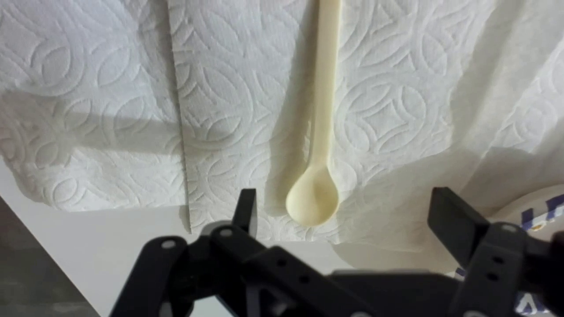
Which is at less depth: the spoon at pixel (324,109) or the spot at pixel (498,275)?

The spot at pixel (498,275).

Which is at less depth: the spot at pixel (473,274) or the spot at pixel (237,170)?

The spot at pixel (473,274).

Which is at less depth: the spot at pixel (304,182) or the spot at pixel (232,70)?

The spot at pixel (232,70).

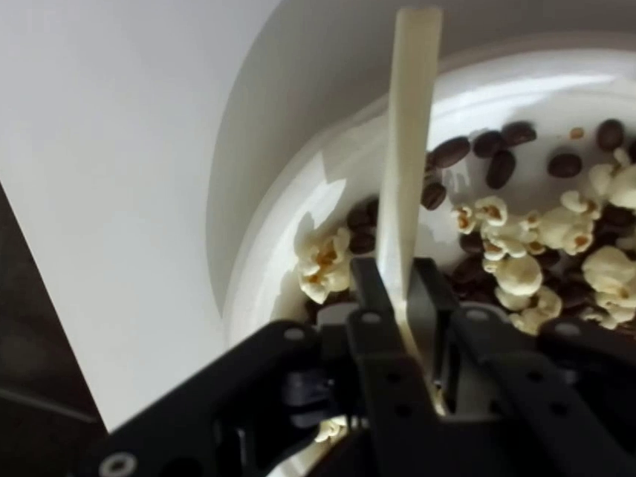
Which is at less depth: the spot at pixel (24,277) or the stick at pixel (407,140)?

The stick at pixel (407,140).

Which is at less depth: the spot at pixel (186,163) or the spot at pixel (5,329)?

The spot at pixel (186,163).

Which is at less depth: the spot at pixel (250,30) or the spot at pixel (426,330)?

The spot at pixel (426,330).

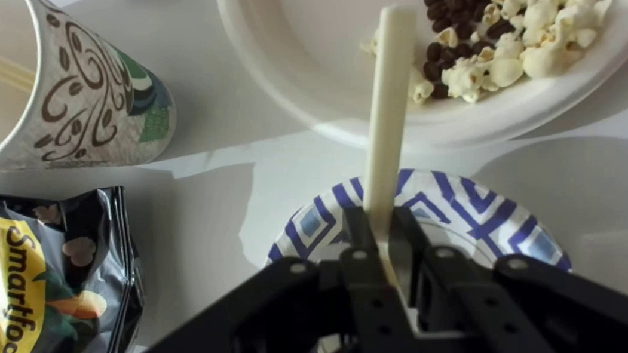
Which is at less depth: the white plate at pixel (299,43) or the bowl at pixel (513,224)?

The bowl.

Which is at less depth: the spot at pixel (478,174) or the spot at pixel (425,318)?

The spot at pixel (425,318).

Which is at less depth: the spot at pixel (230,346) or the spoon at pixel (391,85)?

The spot at pixel (230,346).

